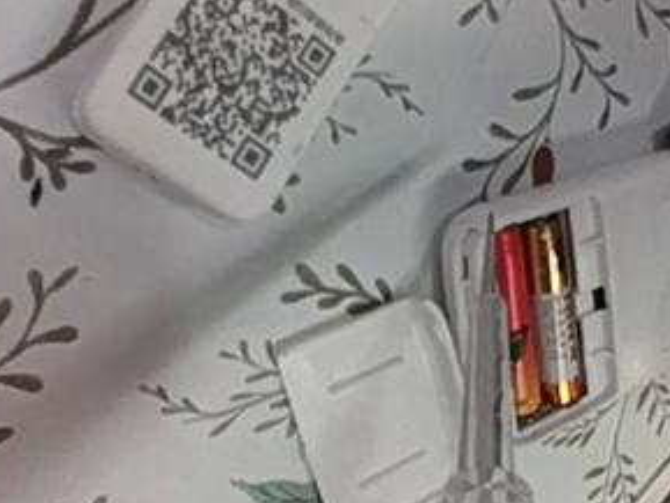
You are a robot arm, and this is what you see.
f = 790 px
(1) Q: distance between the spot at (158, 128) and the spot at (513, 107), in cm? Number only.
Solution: 8.6
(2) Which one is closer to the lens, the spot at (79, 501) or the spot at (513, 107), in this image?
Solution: spot at (79, 501)
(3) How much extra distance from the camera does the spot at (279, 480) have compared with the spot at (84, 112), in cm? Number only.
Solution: 4.4
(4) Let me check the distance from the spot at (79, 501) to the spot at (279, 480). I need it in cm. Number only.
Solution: 4.1
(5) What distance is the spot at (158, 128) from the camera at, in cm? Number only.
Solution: 11.7
